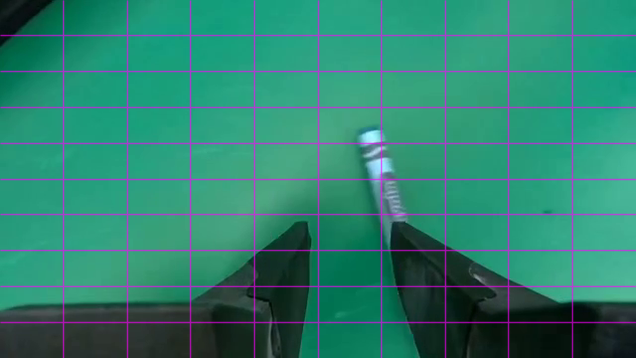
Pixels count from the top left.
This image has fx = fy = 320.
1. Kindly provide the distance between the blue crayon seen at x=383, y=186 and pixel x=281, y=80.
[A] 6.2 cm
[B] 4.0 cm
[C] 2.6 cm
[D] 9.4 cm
[A]
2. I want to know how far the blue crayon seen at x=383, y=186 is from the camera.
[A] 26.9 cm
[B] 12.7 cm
[B]
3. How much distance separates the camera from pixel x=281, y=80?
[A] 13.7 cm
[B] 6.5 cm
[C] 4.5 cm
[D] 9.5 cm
[A]
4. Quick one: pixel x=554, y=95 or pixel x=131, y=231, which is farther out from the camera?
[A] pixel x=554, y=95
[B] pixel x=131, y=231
[A]
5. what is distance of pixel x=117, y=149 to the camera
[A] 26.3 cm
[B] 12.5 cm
[B]
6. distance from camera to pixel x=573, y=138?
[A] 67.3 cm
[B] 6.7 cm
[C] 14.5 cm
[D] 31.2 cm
[C]
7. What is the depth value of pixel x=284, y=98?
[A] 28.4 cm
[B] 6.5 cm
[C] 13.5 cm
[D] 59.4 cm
[C]
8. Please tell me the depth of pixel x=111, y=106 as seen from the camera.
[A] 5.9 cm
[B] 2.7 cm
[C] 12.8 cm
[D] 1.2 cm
[C]
